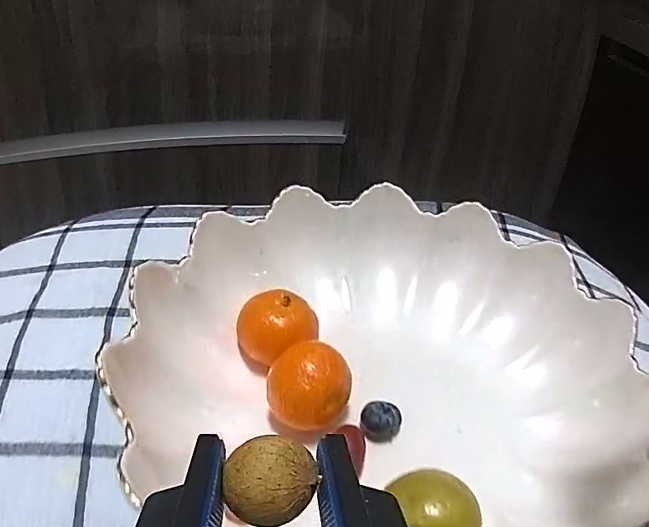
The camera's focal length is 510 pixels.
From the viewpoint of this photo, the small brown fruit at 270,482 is 10 centimetres away.
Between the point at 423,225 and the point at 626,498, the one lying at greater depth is the point at 423,225.
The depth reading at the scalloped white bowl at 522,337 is 30 centimetres.
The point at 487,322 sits 32 centimetres from the camera.
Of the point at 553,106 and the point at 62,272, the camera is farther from the point at 553,106.
